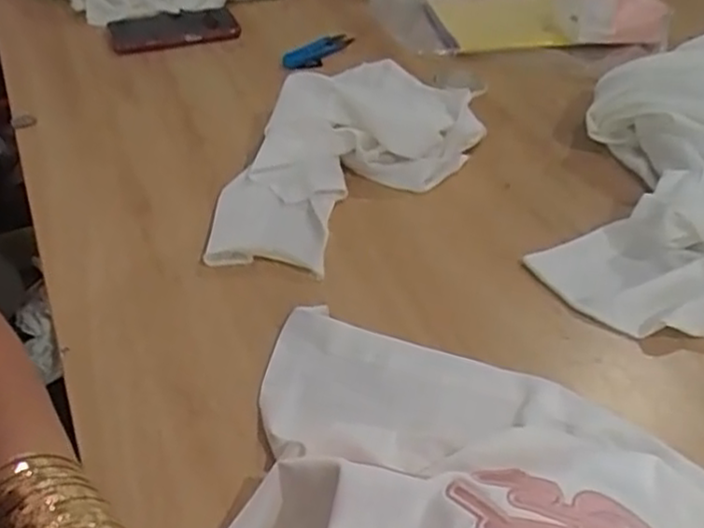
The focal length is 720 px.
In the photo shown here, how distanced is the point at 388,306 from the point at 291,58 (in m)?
0.441

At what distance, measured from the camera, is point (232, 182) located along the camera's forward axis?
690mm

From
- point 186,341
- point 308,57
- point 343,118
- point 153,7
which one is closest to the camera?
point 186,341

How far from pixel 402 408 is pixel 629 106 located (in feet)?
1.355

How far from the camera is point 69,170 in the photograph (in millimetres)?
719

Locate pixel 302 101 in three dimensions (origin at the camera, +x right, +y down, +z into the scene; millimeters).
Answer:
(-49, -163, 718)

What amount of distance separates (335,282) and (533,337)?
6.73 inches

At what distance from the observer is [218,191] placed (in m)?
0.687

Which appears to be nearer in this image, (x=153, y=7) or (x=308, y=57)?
(x=308, y=57)

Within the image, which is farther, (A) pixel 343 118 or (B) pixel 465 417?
(A) pixel 343 118

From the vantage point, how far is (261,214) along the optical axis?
0.666m

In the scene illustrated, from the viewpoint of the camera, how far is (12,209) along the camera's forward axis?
1133mm

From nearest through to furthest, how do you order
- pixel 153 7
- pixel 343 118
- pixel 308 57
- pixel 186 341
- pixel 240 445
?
pixel 240 445
pixel 186 341
pixel 343 118
pixel 308 57
pixel 153 7

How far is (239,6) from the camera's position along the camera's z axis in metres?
1.016

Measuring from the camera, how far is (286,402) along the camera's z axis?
1.656 feet

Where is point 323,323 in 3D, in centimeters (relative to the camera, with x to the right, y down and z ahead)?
(-2.2, 4.6, 55.8)

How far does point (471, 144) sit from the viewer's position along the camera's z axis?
752 millimetres

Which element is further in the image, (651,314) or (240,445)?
(651,314)

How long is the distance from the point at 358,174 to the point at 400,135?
58 mm

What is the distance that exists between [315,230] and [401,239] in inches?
3.17

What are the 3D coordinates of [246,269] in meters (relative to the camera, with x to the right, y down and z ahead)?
(-0.092, 0.004, 0.622)

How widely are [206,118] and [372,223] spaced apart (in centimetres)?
26.8

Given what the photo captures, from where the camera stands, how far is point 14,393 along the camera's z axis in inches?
12.85
